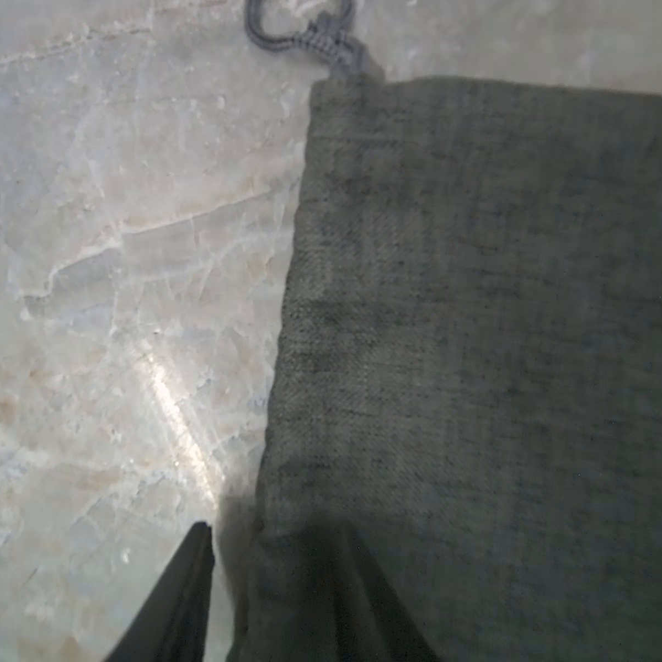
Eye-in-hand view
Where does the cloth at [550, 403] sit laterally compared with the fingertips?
right 2.6 inches
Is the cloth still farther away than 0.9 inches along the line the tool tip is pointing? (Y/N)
N
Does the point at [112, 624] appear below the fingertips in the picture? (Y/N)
Y
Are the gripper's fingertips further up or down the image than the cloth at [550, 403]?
down
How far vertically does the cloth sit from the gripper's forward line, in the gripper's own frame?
up 1.3 inches
